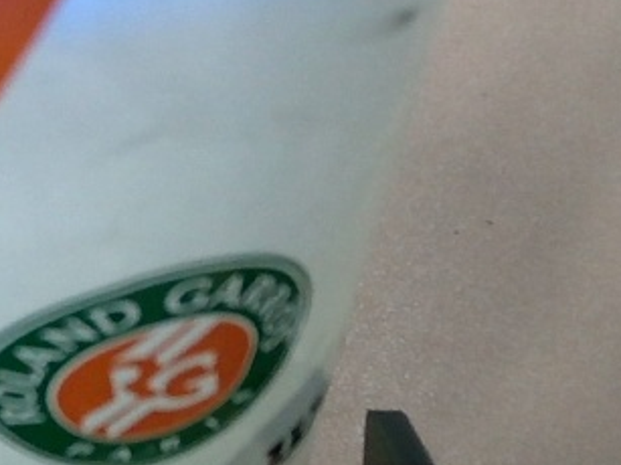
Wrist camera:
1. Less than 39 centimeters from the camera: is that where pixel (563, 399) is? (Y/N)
Y.
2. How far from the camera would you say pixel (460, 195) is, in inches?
About 9.2 inches.
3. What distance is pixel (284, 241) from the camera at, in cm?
About 7.7 centimeters.
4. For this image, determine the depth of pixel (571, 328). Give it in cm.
About 21.1 centimeters.
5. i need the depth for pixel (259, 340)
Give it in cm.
About 8.3 centimeters.
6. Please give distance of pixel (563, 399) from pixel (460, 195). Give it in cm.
About 6.3 centimeters.
